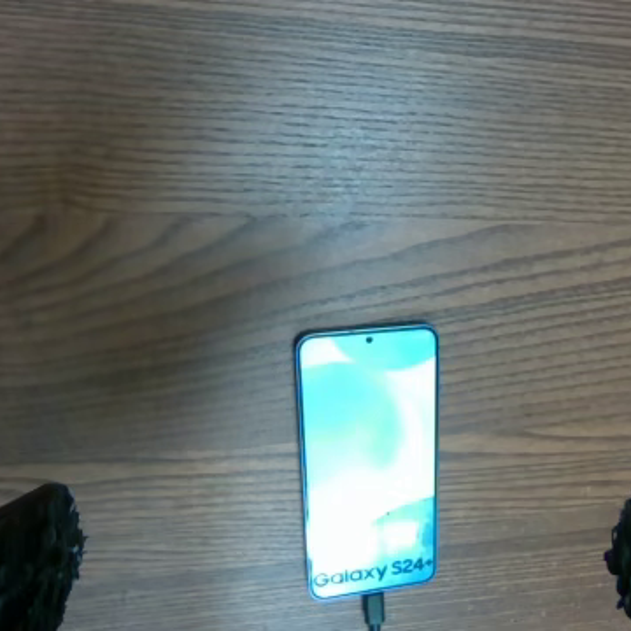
Depth of the phone from the viewer? Report lengths in metres. Just the number. -> 0.294
What's the phone's width? Report lengths in metres. Just the number. -> 0.074
